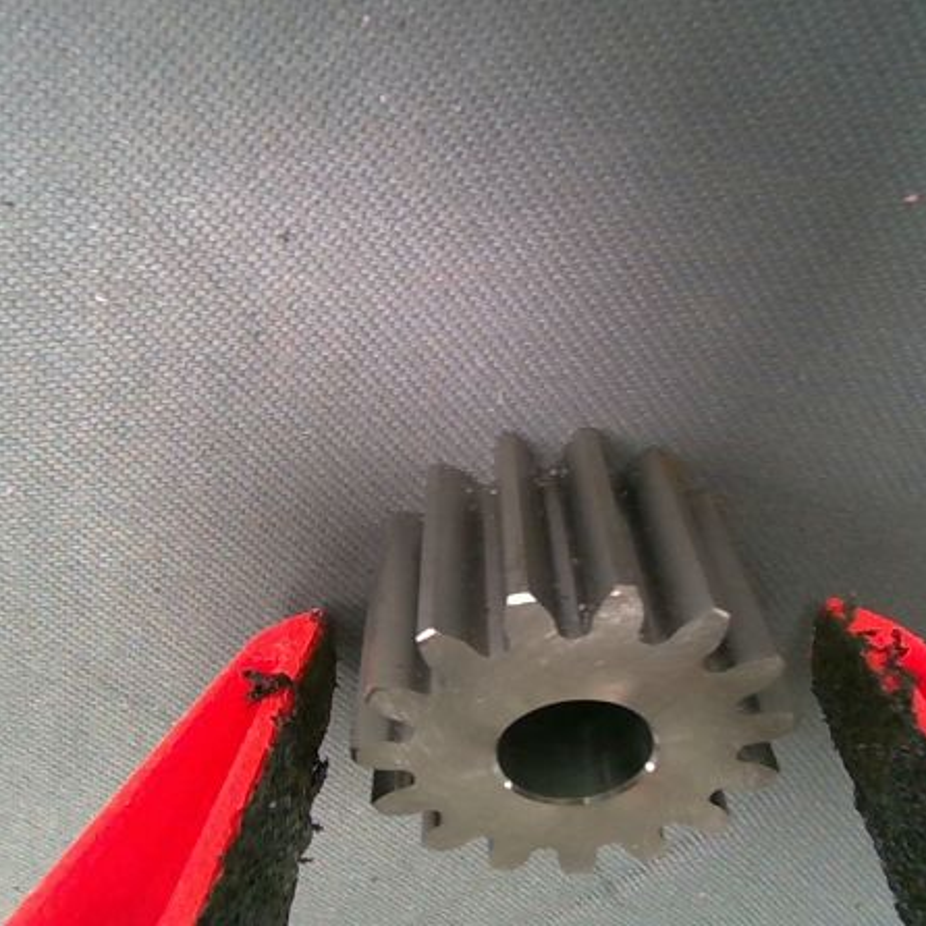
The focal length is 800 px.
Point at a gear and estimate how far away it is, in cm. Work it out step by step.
Pixel: (569, 665)
Edge pixels: (353, 742), (745, 576)
Size in pixels = sqrt((745 - 353)^2 + (742 - 576)^2) = 426 px
Actual size ≈ 4.0 cm
Distance = focal length * actual size / size in pixels = 800 * 4.0 / 426 = 7.5 cm
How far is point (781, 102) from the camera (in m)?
0.069
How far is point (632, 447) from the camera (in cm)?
8.6
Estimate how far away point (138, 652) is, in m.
0.098
